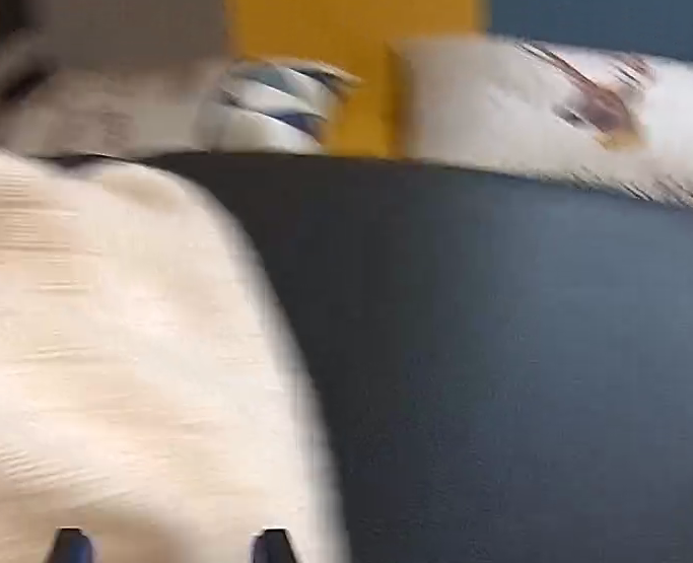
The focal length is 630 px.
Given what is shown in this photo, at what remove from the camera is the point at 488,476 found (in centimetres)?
23.4

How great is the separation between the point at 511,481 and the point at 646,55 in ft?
2.673

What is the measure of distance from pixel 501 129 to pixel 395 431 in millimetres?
522

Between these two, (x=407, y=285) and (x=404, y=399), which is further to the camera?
(x=407, y=285)

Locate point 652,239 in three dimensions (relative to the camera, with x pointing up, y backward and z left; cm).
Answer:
(3.4, -38.4, -20.7)

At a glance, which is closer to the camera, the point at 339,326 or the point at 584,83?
the point at 339,326

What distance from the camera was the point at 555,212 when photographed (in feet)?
1.319

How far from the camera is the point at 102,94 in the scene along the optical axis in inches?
30.99

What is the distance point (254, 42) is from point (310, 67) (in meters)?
0.095

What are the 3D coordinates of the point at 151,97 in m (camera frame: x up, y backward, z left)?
(0.244, -0.767, 0.239)

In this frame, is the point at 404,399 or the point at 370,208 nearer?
the point at 404,399

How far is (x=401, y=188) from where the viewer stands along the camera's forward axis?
1.383 feet

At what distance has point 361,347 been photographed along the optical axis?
0.976ft

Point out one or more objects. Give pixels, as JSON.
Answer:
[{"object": "sweater", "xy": [62, 361]}]

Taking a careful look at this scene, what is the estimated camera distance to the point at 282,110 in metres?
0.836

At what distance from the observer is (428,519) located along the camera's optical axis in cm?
22.0

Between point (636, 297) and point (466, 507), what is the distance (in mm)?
183

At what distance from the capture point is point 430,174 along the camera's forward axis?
0.437 m
